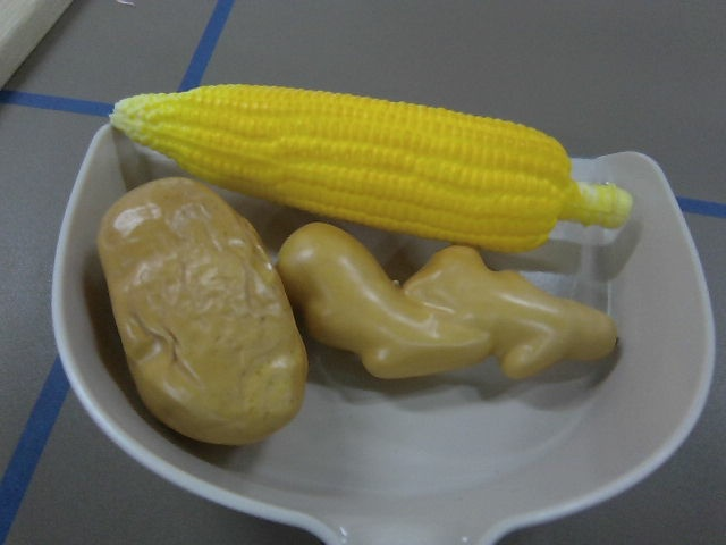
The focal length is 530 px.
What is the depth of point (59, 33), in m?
0.312
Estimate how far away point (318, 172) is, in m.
0.199
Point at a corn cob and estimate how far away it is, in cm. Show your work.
Position in the image: (424, 170)
Edge pixels: (114, 111), (628, 210)
Span in the image = √((628 - 114)² + (210 - 111)²) = 523 px
Actual span ≈ 21.2 cm
Depth = focal length × actual span / span in the image = 530 × 21.2 / 523 = 21.5 cm
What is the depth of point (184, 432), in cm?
15.5
